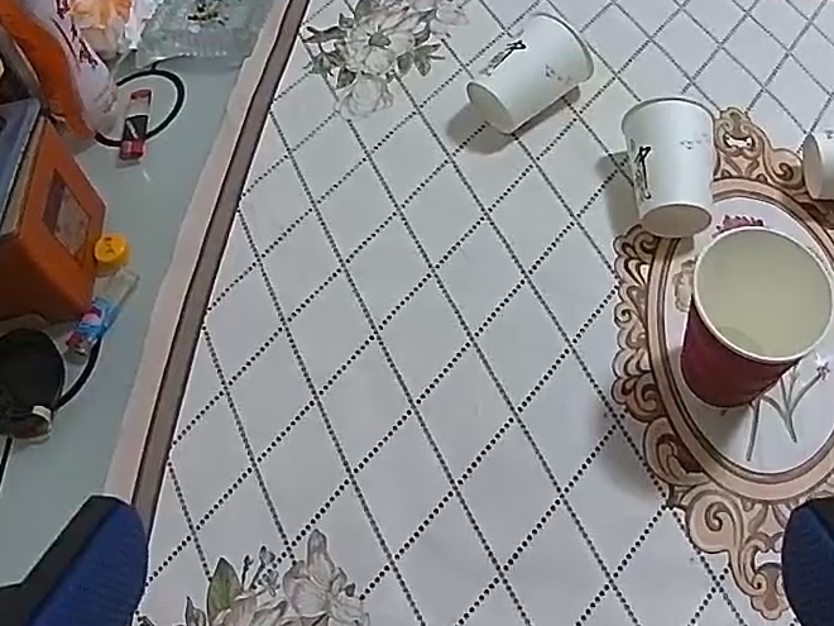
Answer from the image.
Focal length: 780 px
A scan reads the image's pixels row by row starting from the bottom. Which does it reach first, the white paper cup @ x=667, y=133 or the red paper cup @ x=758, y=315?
the red paper cup
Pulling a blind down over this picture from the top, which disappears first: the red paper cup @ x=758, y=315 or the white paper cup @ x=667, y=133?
the white paper cup
